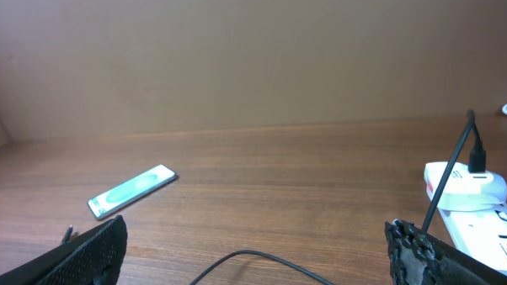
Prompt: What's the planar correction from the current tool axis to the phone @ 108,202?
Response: 255 millimeters left, then 224 millimeters down

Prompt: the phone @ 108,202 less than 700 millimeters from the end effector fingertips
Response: Yes

